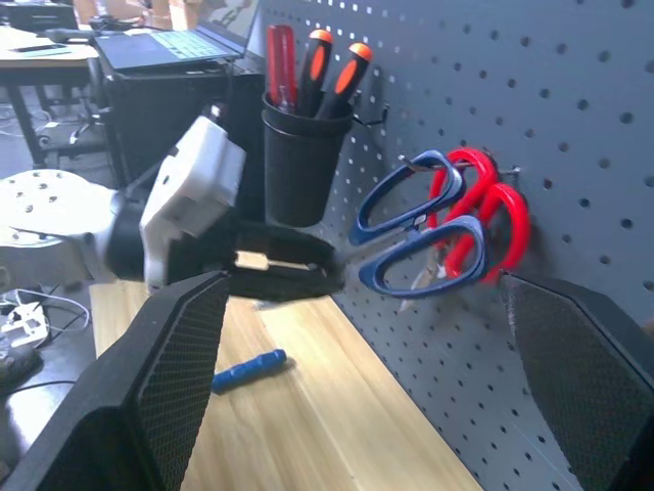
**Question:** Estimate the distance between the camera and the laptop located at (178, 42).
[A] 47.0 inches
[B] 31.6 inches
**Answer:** B

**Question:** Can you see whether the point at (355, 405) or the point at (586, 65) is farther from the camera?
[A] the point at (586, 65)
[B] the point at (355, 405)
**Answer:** B

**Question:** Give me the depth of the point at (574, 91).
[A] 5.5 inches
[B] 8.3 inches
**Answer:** B

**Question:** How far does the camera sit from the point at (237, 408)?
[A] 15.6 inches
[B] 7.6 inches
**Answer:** A

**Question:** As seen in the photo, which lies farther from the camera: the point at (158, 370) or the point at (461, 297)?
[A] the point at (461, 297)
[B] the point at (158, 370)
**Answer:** A

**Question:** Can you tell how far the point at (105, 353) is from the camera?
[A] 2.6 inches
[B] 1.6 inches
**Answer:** A

